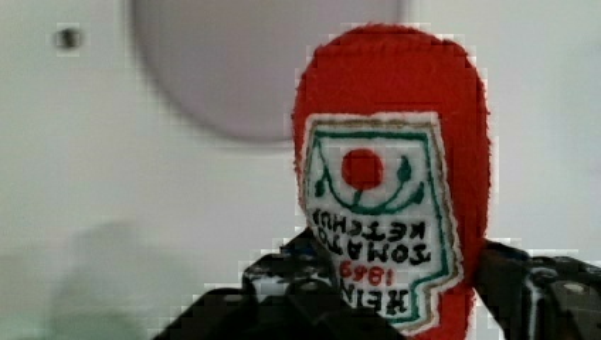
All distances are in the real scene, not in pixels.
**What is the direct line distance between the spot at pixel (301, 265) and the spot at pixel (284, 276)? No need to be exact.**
1 centimetre

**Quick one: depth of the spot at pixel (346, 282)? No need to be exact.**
13 centimetres

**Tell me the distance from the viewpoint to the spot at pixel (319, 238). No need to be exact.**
14 centimetres

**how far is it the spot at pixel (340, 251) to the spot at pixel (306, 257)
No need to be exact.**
1 centimetre

